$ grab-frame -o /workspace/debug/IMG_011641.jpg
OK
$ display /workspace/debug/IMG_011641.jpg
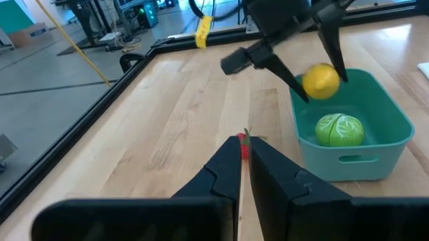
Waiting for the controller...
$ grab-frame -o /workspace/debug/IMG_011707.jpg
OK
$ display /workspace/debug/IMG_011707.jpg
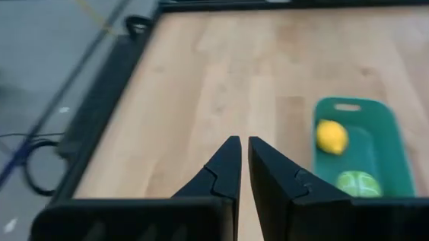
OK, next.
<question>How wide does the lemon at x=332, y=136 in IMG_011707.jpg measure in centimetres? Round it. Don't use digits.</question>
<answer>Four centimetres</answer>
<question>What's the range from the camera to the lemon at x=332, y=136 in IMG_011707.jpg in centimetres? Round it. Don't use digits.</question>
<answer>Thirty-three centimetres</answer>
